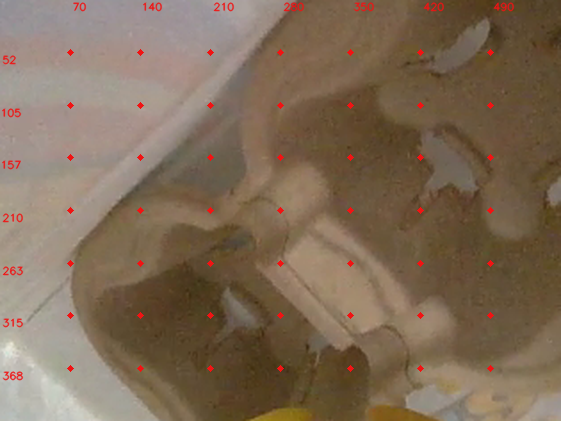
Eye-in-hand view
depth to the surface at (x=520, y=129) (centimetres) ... 9.3
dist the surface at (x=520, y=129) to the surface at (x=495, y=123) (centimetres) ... 0.3
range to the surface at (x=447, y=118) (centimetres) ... 9.4
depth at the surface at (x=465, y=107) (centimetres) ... 9.3
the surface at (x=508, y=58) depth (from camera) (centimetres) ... 9.2
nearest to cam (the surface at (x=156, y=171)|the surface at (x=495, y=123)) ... surface at (x=495, y=123)
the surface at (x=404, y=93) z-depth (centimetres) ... 9.5
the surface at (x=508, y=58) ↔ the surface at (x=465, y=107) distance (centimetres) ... 0.9
